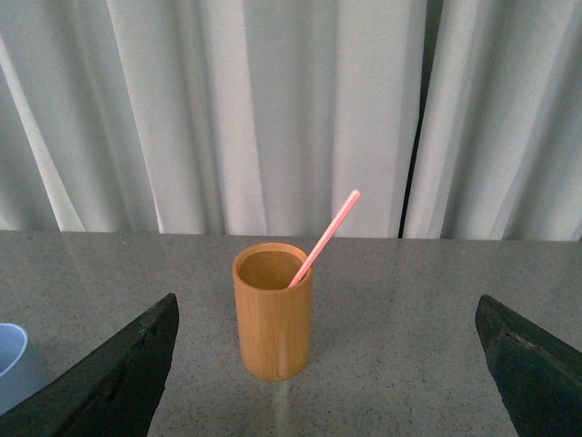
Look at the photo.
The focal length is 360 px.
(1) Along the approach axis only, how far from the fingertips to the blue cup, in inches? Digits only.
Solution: 4.7
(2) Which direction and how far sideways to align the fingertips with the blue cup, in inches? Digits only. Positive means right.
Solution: -9.2
